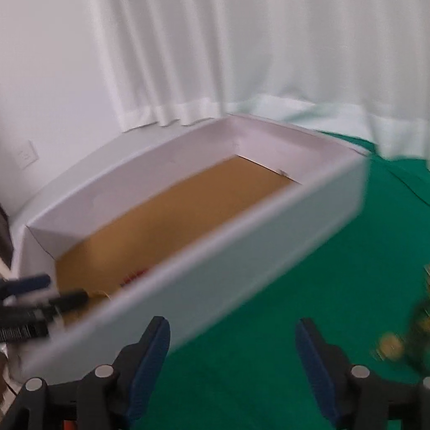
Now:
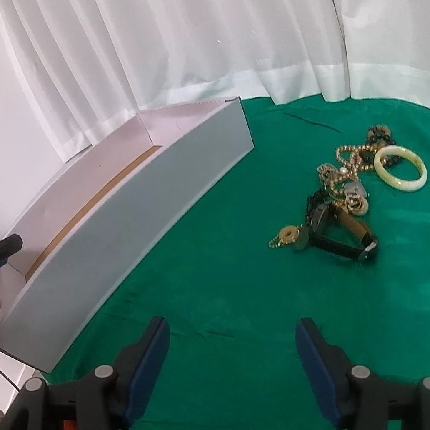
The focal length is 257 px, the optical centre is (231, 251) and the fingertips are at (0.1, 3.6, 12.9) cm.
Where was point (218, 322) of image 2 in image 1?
out of view
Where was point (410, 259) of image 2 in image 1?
out of view
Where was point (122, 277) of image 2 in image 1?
[193, 334]
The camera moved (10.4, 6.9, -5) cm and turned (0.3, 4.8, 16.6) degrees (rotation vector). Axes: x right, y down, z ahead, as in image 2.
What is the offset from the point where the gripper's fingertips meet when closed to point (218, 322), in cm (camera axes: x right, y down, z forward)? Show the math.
Match in image 1: out of view, so can't triangulate
Estimated depth ≈ 23.6 cm
Right of the camera ≈ -1.2 cm
Down from the camera ≈ 6.7 cm
From the fingertips = (right, down, depth) - fingertips = (-1.2, 6.7, 23.6) - (0.1, 3.6, 12.9) = (-1.3, 3.1, 10.7) cm
Between the fingers? no
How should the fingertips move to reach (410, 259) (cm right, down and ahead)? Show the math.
Match in image 1: out of view, so can't triangulate
Estimated depth ≈ 20.9 cm
Right of the camera ≈ 17.7 cm
Down from the camera ≈ 0.8 cm
From the fingertips = (right, down, depth) - fingertips = (17.7, 0.8, 20.9) - (0.1, 3.6, 12.9) = (17.6, -2.8, 8.0) cm
Between the fingers? no
